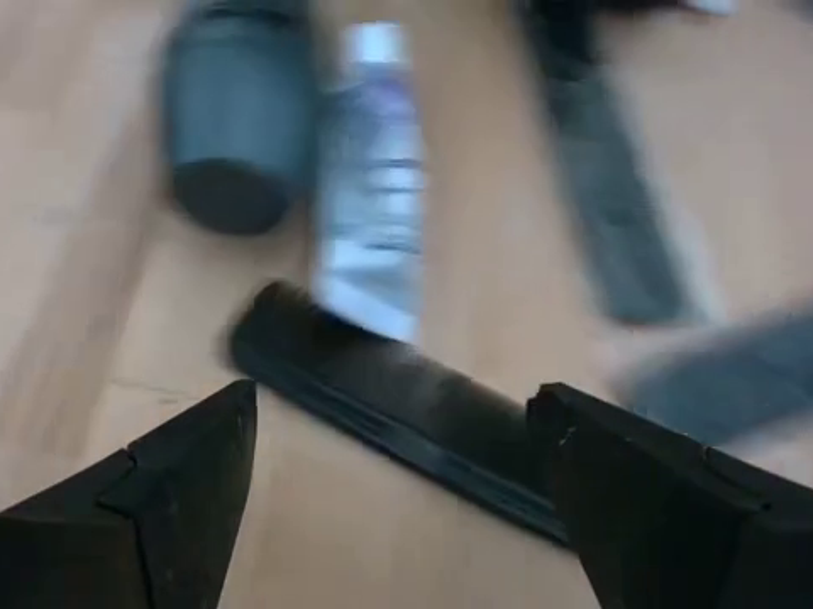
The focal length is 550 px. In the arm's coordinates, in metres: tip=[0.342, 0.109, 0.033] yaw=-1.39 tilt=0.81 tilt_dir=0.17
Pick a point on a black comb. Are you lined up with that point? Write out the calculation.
Black comb: at (387, 398)
Going straight down, the gripper lands at: (377, 442)
Offset right in the picture ≈ 0.003 m
Offset up in the picture ≈ 0.012 m
Picture right, in the arm's axes = (cos(yaw), sin(yaw)) = (cos(-1.39), sin(-1.39)) = (0.180, -0.984)
Picture up, in the arm's axes = (-sin(yaw), cos(yaw)) = (0.984, 0.180)
Move = offset right * picture right + offset up * picture up = 0.003 * (0.180, -0.984) + 0.012 * (0.984, 0.180) = (0.012, -0.001) m
New position = tip + move = (0.342, 0.109) + (0.012, -0.001) = (0.354, 0.108) m
Length of the move = sqrt(0.012^2 + (-0.001)^2) = 0.012 m
Lined up (within 0.02 m)? 0.012 < 0.02, so yes
